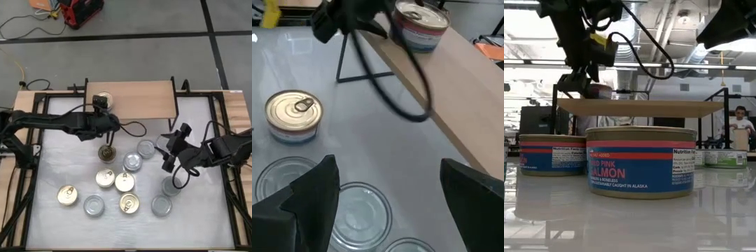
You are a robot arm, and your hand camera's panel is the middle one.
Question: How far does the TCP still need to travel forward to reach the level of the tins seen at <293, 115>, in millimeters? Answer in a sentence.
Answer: Along where the gripper points, the separation between its tips and the tins seen at <293, 115> is 233 mm.

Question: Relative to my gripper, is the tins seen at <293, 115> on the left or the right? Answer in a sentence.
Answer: To bring the tool in line with the tins seen at <293, 115>, nudge it left.

